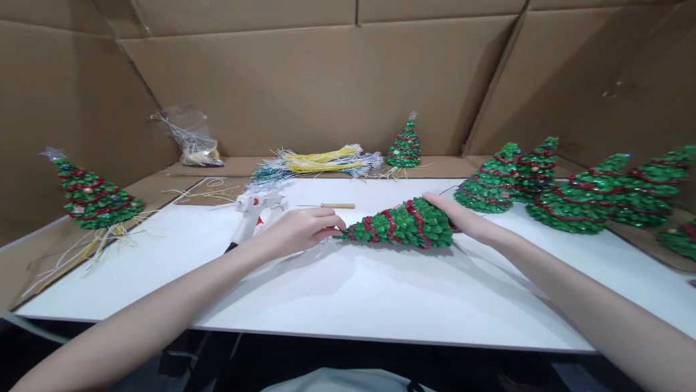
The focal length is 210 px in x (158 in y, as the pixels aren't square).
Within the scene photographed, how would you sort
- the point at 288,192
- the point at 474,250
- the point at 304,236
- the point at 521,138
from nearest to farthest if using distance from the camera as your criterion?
1. the point at 304,236
2. the point at 474,250
3. the point at 288,192
4. the point at 521,138

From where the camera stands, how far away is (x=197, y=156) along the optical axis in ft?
1.944

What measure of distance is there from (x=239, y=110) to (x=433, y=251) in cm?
68.8

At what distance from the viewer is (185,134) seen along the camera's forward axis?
0.604 m

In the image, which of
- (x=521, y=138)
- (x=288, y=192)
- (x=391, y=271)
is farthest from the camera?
(x=521, y=138)

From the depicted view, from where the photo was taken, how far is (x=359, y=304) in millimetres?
279

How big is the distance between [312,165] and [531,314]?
0.497 m

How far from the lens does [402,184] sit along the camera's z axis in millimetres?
536

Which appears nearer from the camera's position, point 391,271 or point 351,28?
point 391,271

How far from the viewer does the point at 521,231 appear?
0.403 meters

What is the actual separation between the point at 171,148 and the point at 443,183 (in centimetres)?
84.5

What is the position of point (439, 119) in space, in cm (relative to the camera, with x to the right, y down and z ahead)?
(26.9, -30.2, 61.6)

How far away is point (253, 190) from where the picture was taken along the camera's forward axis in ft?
1.649

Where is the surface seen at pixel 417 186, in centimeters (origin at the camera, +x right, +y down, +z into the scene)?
(16.7, -3.5, 53.4)

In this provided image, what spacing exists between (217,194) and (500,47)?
80.4 cm

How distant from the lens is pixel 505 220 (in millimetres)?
428

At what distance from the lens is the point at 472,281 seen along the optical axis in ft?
1.040

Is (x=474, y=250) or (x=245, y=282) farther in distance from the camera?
(x=474, y=250)

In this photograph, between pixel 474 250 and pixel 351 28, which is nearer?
pixel 474 250

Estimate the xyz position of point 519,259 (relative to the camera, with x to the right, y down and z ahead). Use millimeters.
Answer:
(200, 97, 282)

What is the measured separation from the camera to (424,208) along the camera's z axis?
0.315 meters

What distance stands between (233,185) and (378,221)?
0.394 metres

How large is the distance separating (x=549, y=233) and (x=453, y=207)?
23.6 cm
